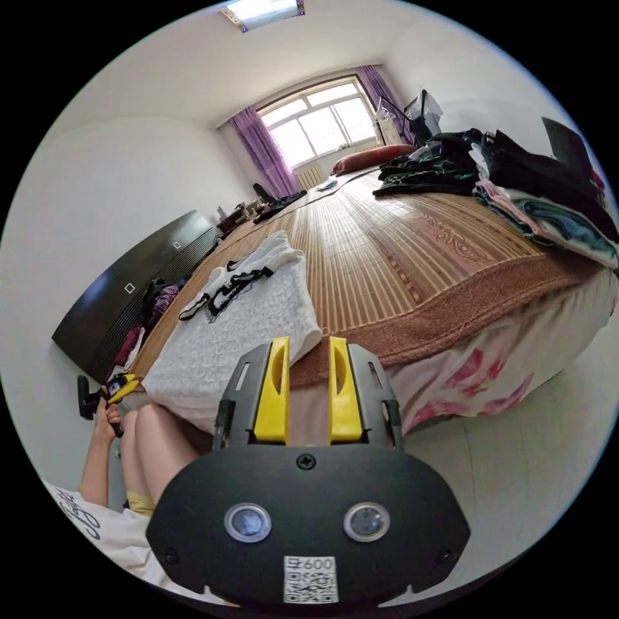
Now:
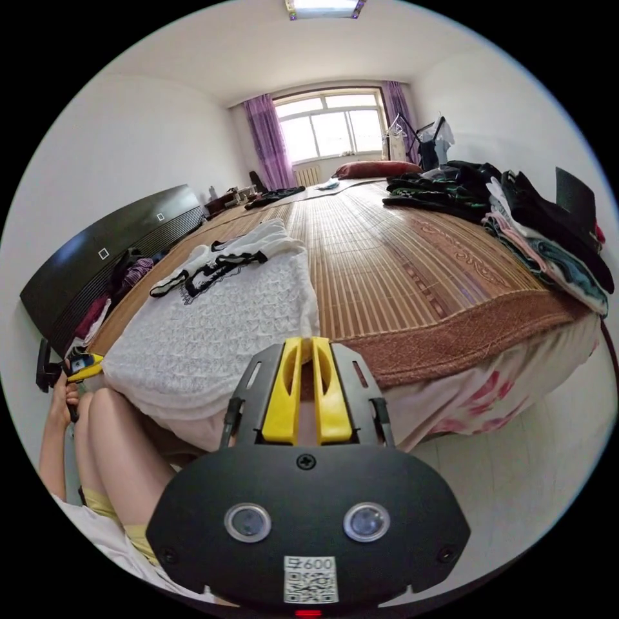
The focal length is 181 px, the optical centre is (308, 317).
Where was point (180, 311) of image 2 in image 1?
[206, 330]
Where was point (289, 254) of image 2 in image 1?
[290, 264]
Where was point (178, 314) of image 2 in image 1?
[204, 332]
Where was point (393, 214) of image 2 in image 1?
[382, 205]
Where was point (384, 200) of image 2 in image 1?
[375, 192]
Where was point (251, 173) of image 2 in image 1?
[255, 186]
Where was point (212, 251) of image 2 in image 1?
[228, 271]
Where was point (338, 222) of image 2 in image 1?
[334, 224]
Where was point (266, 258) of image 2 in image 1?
[272, 272]
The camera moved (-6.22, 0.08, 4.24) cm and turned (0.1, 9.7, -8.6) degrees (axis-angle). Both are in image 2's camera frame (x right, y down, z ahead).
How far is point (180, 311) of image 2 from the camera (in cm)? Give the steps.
Same point in image 1: (206, 330)
Lens distortion: too large to triangulate
Depth ≈ 38.6 cm
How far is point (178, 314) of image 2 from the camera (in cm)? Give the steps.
Same point in image 1: (204, 332)
Lens distortion: too large to triangulate
Depth ≈ 38.0 cm
